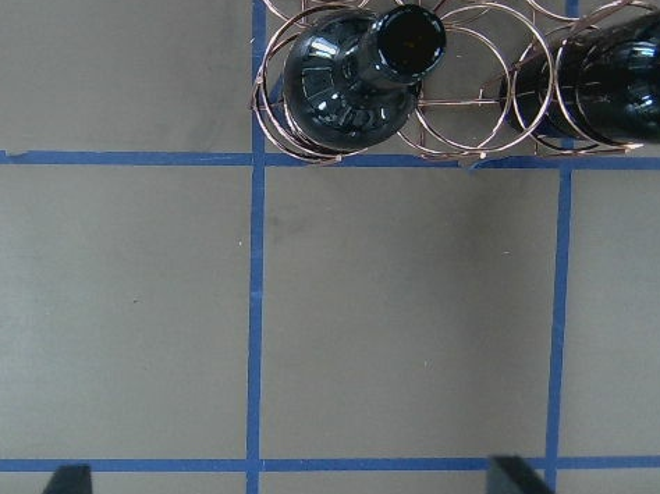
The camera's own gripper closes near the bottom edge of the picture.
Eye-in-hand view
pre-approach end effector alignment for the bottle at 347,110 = Right: 4.1 cm, up: 10.6 cm.
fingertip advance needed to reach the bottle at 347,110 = 16.3 cm.
